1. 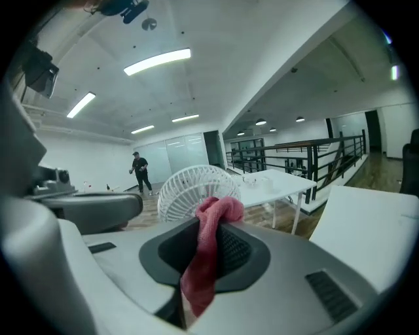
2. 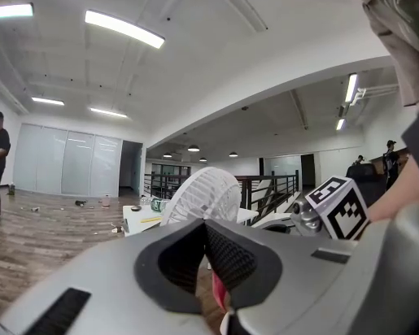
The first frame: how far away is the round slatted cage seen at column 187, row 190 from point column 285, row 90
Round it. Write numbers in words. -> Five hundred one centimetres
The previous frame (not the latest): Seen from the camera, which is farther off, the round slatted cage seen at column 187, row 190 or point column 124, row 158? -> Point column 124, row 158
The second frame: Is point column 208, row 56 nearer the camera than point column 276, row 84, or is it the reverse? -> Point column 276, row 84
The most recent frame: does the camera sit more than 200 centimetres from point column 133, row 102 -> Yep
